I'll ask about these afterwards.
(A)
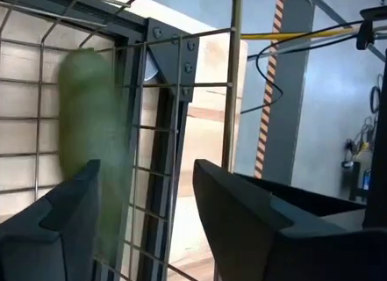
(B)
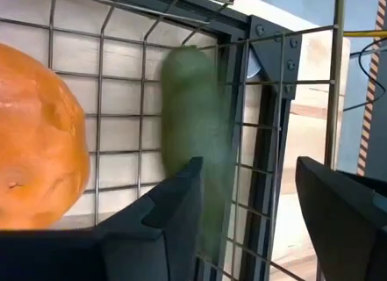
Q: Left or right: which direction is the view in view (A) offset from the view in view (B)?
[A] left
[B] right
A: B
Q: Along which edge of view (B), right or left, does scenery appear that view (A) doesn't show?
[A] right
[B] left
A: B
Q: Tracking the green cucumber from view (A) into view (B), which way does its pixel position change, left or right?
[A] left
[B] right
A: B
